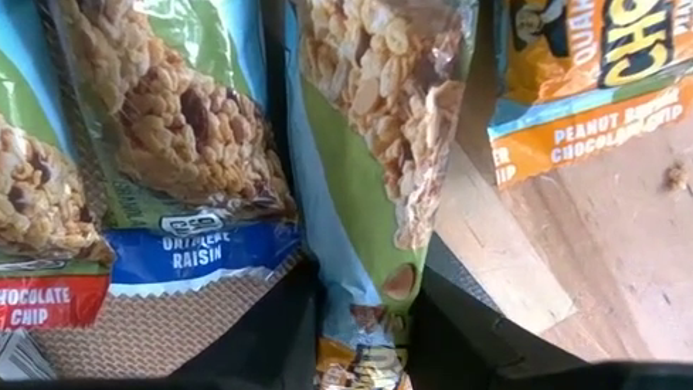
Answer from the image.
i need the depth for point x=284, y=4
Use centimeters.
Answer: Somewhere near 7.4 cm.
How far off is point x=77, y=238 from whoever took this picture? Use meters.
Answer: It's roughly 0.080 m from the lens.
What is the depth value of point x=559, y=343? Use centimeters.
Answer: Around 13.4 cm.
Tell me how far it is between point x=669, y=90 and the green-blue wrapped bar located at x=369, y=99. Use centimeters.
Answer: Approximately 6.2 cm.
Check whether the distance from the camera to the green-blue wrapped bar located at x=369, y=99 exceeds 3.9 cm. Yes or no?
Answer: Yes
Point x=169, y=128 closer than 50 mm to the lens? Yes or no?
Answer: No
